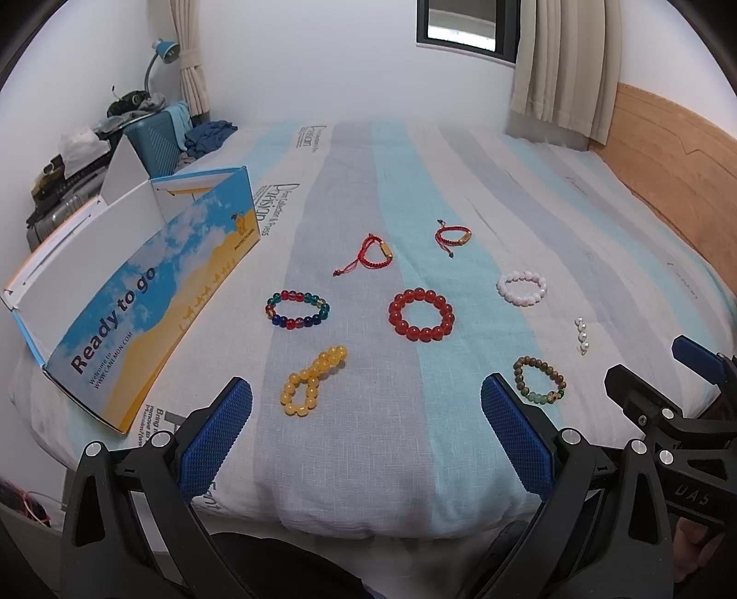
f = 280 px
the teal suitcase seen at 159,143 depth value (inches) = 29
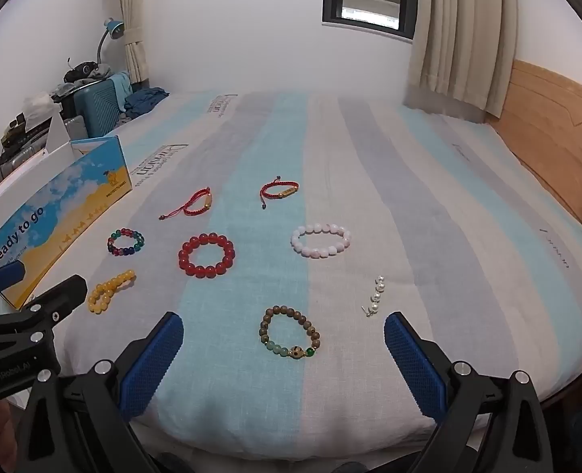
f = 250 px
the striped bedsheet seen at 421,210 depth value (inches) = 17
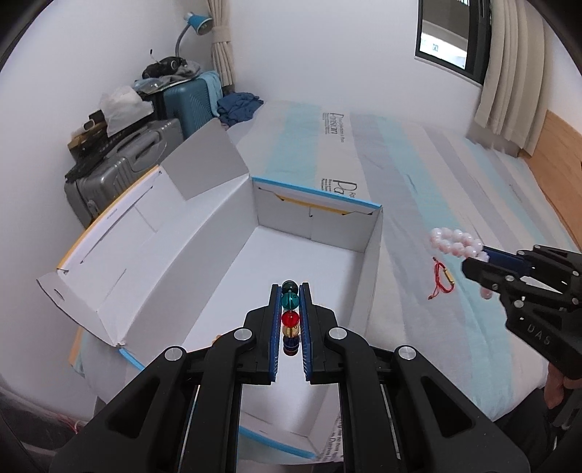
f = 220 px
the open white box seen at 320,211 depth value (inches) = 15
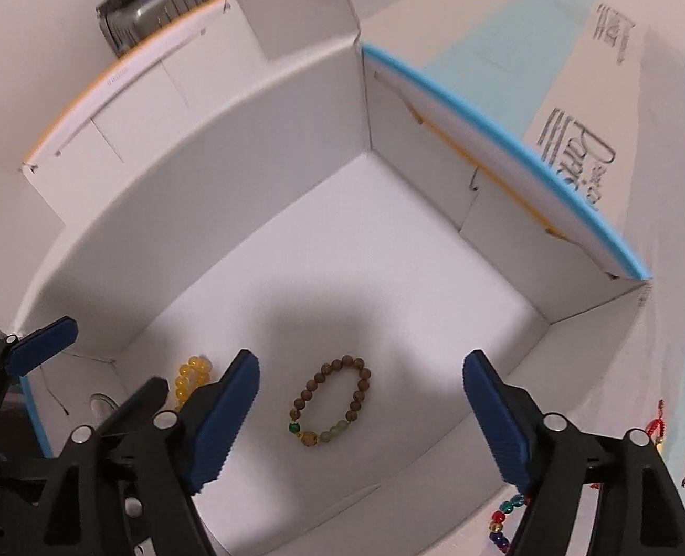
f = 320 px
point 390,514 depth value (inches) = 5
